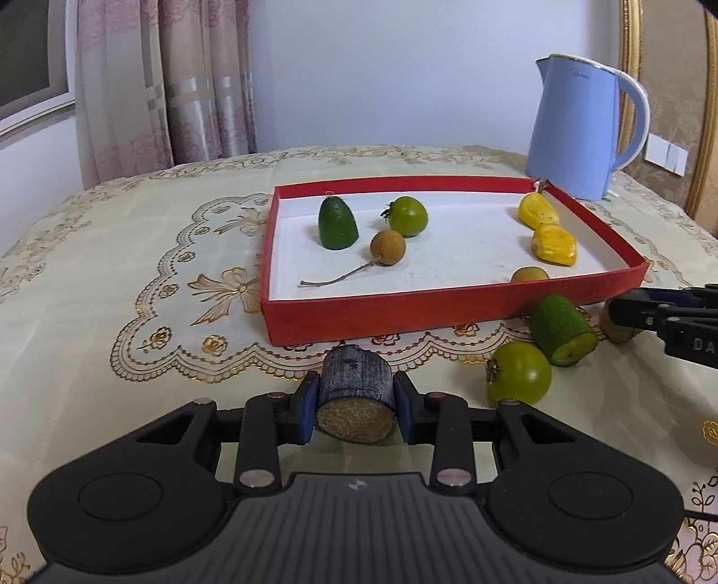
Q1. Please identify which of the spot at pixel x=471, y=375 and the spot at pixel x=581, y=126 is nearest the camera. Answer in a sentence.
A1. Between the spot at pixel x=471, y=375 and the spot at pixel x=581, y=126, the one more in the foreground is the spot at pixel x=471, y=375.

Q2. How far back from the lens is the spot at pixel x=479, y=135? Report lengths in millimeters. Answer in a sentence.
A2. From the viewpoint of this photo, the spot at pixel x=479, y=135 is 1069 mm away.

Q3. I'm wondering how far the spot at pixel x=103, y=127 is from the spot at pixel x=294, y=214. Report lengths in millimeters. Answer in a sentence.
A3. The spot at pixel x=294, y=214 and the spot at pixel x=103, y=127 sit about 711 mm from each other.

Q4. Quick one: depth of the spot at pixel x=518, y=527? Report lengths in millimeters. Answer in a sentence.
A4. From where the picture was taken, the spot at pixel x=518, y=527 is about 43 mm away.

